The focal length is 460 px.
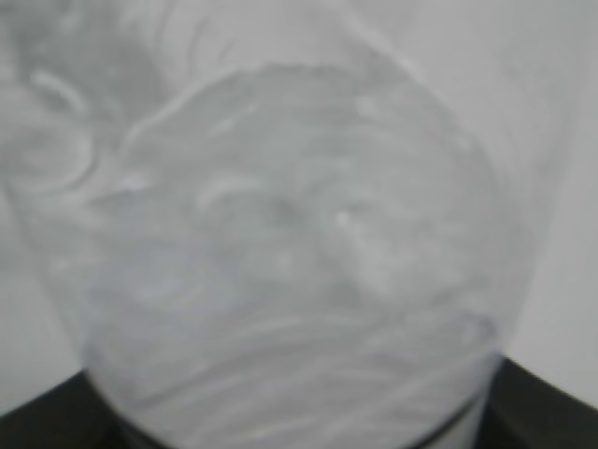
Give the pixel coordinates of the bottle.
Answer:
(281, 263)

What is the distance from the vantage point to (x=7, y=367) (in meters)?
0.247
